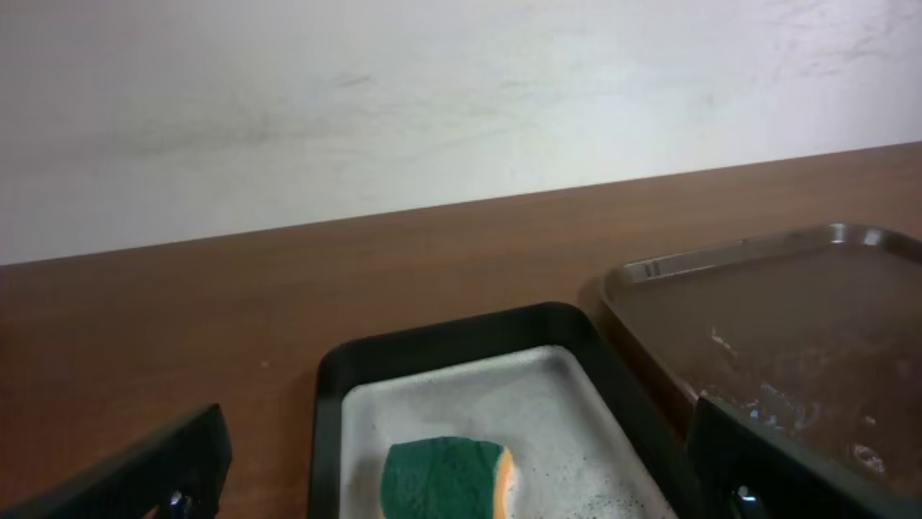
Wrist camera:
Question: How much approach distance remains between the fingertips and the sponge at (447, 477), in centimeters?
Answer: 9.1

